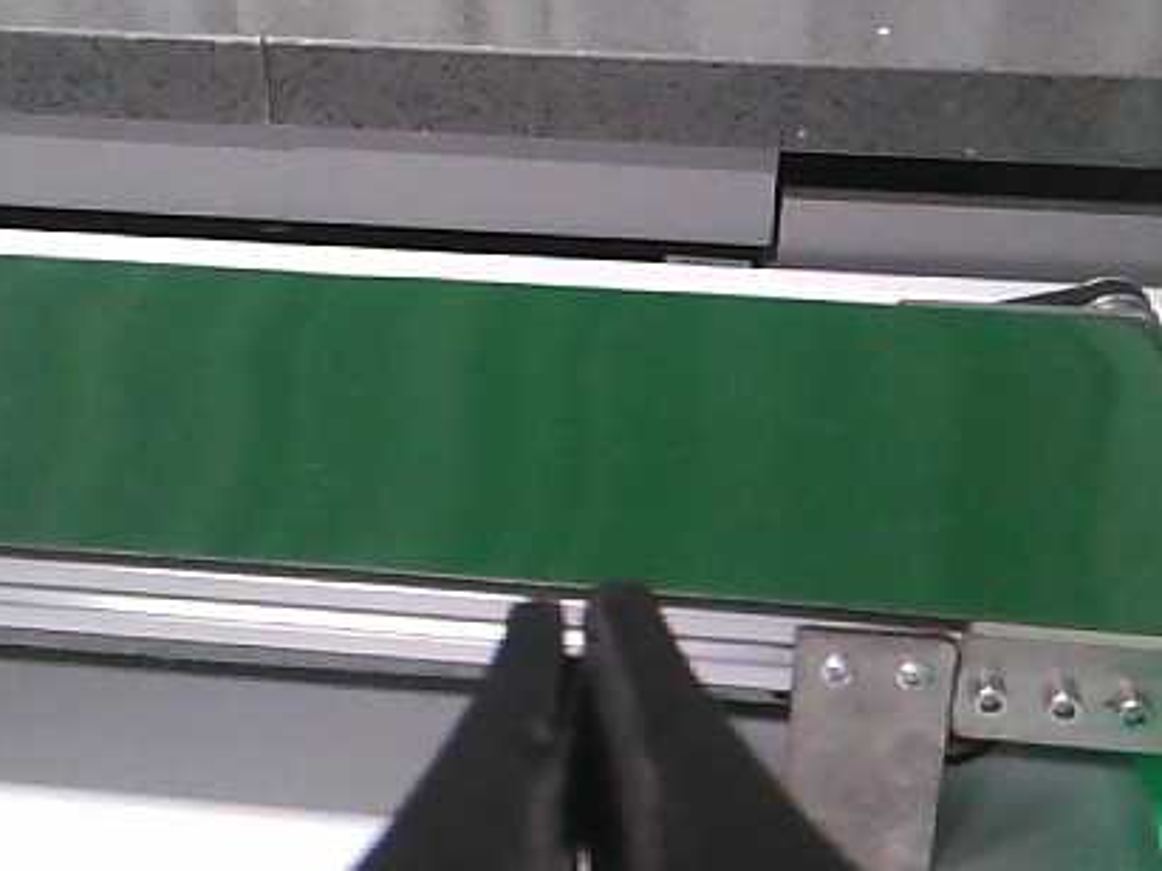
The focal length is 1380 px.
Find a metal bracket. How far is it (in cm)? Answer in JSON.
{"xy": [875, 733], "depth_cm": 29.5}
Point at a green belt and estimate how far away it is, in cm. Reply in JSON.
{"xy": [439, 419], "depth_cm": 35.9}
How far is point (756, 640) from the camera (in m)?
0.294
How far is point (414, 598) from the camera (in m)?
0.302
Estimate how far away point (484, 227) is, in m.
0.619
